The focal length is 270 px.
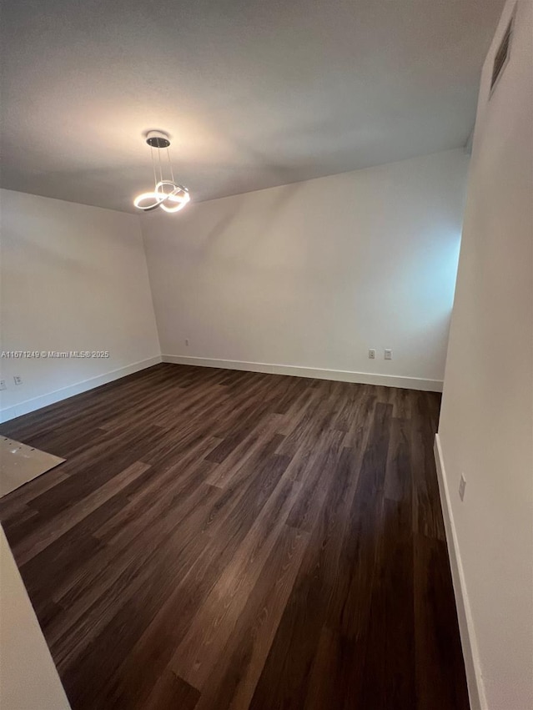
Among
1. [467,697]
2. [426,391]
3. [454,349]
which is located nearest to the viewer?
[467,697]

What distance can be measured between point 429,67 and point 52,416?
4.48 meters

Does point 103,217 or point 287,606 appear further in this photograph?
point 103,217

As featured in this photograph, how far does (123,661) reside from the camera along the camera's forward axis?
1074 millimetres

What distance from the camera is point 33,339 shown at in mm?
3371

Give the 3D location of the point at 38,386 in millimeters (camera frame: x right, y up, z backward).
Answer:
(-2880, -401, -3450)

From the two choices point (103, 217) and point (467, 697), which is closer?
point (467, 697)

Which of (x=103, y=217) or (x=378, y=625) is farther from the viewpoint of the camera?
(x=103, y=217)

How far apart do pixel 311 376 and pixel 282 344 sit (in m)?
0.62

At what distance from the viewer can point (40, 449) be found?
8.31 feet

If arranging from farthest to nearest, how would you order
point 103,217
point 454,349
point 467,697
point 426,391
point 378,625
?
point 103,217 > point 426,391 > point 454,349 > point 378,625 > point 467,697

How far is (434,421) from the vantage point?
8.56ft

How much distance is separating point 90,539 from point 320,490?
145 cm

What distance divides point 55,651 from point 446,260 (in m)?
3.94

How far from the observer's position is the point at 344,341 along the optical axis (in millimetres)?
3582

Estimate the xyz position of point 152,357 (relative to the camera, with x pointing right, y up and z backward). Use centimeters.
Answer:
(-205, -4, -489)

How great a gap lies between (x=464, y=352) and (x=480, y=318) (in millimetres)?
330

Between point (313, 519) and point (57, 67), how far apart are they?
2.84 metres

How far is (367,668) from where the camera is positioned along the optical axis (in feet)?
3.34

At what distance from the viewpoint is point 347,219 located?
3.19 meters

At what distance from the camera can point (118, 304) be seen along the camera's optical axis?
4263mm

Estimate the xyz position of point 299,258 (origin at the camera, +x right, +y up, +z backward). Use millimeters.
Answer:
(435, 1257, -3530)

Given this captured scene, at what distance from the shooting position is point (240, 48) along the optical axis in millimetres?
1350
